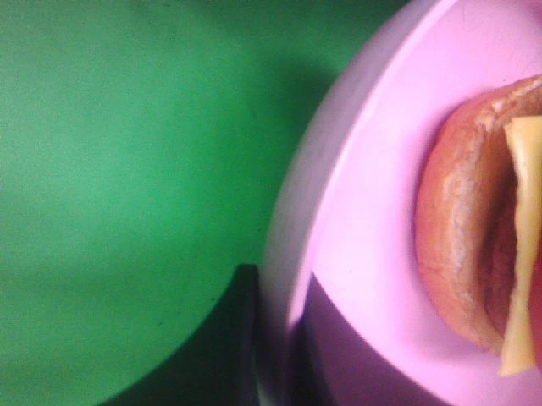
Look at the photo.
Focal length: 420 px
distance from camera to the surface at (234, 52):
0.21 m.
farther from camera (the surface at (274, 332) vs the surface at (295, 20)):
The surface at (295, 20).
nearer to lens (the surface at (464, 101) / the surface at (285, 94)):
The surface at (464, 101).
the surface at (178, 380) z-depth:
0.06 m.
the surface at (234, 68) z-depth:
0.21 m.
